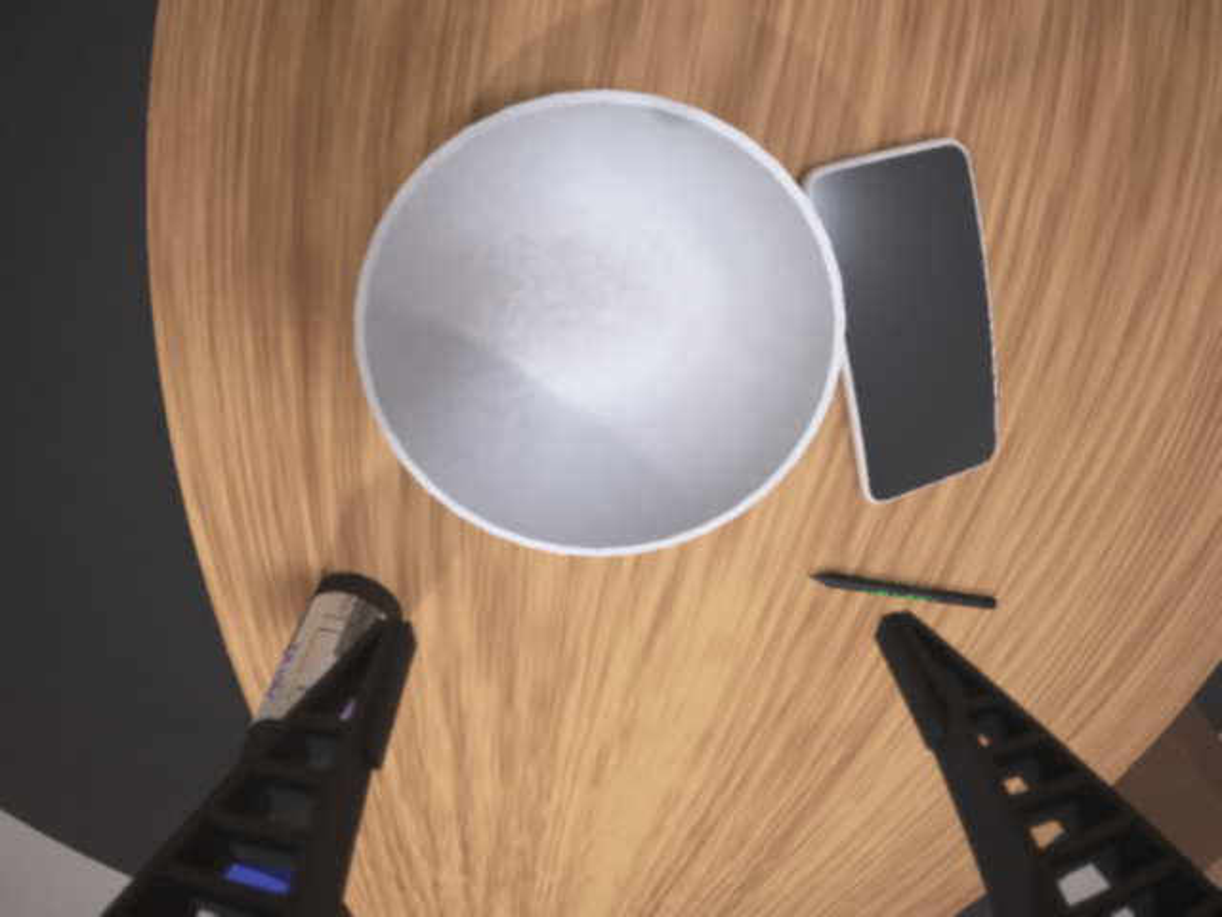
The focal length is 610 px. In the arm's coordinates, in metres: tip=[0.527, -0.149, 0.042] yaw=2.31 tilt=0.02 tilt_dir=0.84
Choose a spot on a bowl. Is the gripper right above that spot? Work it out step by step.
Bowl: pixel (600, 323)
Going straight down, the gripper lands at: (618, 344)
Error right in the picture ≈ -0.006 m
Error up in the picture ≈ 0.007 m
Picture right, in the arm's axes = (cos(yaw), sin(yaw)) = (cos(2.31), sin(2.31)) = (-0.674, 0.739)
Picture up, in the arm's axes = (-sin(yaw), cos(yaw)) = (-0.739, -0.674)
Move = error right · picture right + error up · picture up = -0.006 · (-0.674, 0.739) + 0.007 · (-0.739, -0.674) = (-0.001, -0.009) m
New position = tip + move = (0.527, -0.149) + (-0.001, -0.009) = (0.526, -0.158) m
Length of the move = √((-0.001)² + (-0.009)²) = 0.009 m
Lined up (within 0.02 m)? 0.009 < 0.02, so yes
